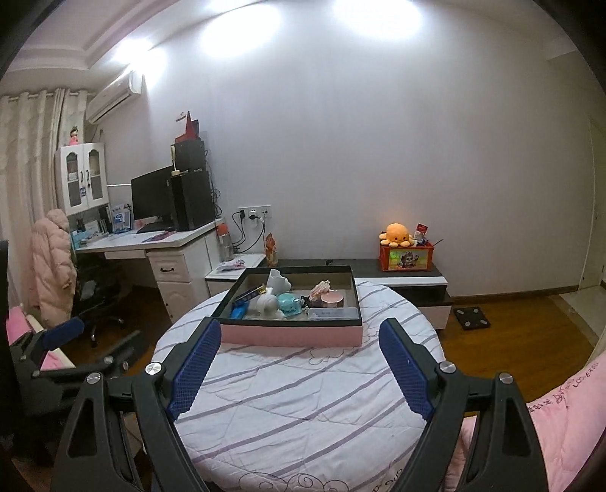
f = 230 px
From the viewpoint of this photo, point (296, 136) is 1.37 meters away.
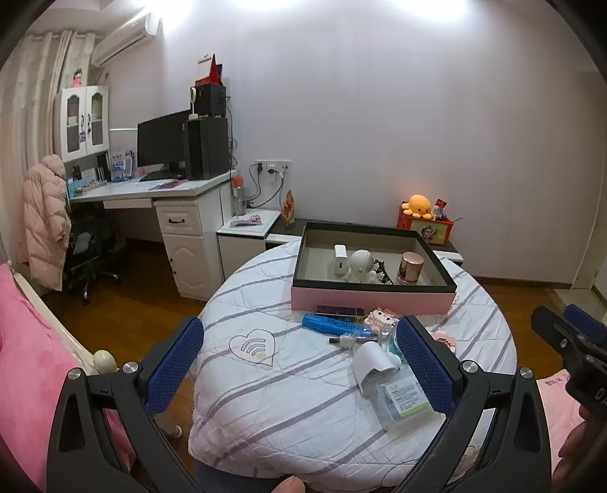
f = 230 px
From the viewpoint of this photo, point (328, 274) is 0.46 meters away.
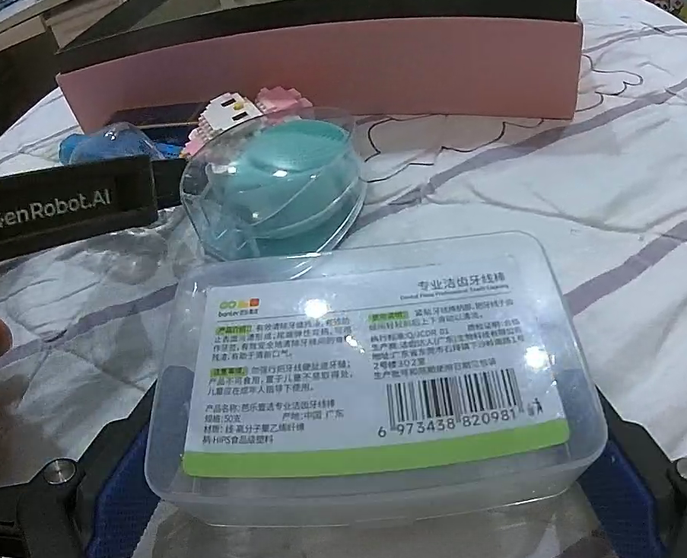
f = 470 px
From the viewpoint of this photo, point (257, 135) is 0.17 meters away.
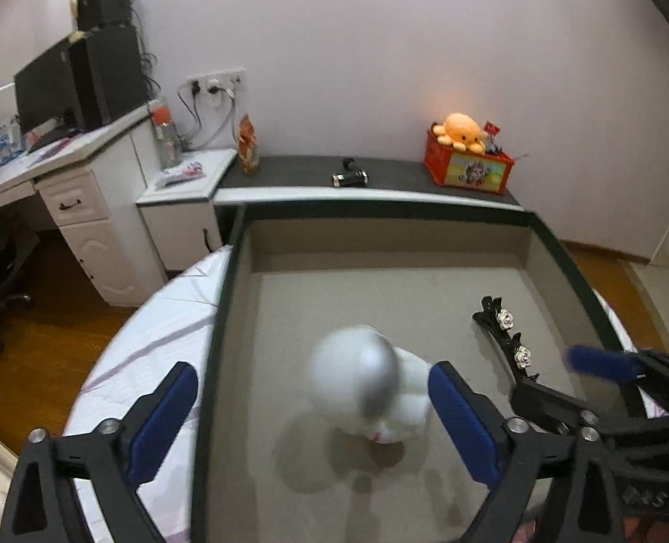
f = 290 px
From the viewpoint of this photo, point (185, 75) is 0.87 meters away.
